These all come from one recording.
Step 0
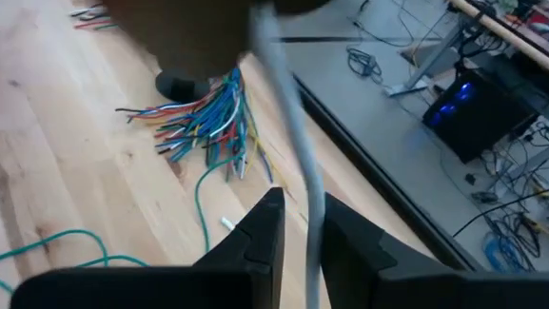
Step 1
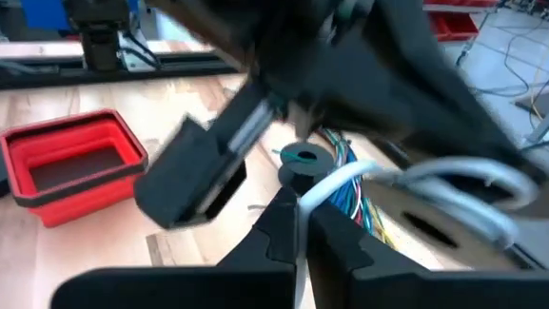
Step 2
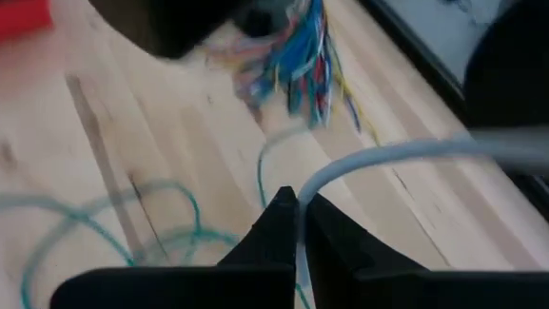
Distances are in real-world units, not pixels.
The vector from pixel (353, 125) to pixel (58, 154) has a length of 0.252 m.
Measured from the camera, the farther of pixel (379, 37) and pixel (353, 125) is pixel (379, 37).
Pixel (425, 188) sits 0.293 m from the camera.
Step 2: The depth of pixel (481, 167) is 0.327 m.
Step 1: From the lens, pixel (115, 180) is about 0.300 m away.
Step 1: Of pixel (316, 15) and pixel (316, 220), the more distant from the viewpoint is pixel (316, 15).
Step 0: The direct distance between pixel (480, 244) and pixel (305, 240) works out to 1.719 m.
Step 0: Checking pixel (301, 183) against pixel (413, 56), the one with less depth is pixel (301, 183).
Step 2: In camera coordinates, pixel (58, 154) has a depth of 0.219 m.
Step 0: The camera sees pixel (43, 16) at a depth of 0.367 m.
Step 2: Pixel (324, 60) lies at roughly 0.310 m from the camera.
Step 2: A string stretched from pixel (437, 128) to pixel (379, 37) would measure 0.139 m.
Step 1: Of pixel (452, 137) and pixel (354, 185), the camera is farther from pixel (354, 185).
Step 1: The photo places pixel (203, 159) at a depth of 0.101 m.
